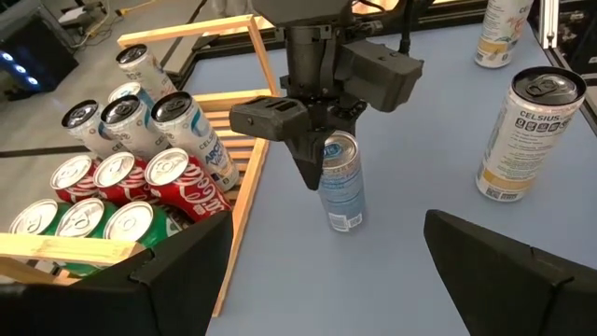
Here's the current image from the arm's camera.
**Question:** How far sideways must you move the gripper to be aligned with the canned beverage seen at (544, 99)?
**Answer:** right 20 cm

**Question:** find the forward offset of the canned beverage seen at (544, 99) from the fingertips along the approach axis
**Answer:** around 17 cm

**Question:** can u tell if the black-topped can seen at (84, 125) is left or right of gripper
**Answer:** left

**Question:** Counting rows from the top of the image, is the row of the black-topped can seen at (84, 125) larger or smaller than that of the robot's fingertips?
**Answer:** smaller

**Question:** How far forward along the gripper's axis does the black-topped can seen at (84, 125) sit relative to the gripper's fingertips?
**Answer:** around 27 cm

